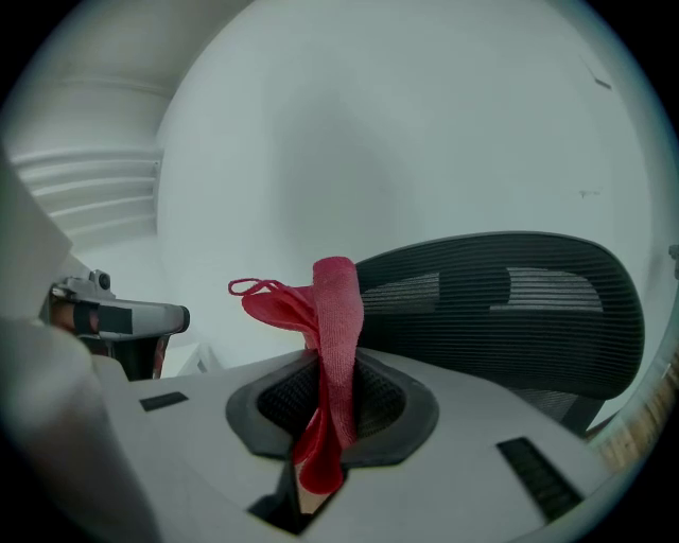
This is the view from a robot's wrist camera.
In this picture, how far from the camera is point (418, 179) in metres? 0.213m
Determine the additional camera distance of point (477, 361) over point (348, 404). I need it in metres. 0.040m
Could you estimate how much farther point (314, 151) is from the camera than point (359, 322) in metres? 0.170m
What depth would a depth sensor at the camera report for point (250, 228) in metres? 0.378m
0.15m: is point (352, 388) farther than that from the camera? No
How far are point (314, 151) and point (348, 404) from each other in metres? 0.364m
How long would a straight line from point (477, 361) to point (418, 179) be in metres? 0.252m
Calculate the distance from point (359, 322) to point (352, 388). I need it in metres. 0.042m
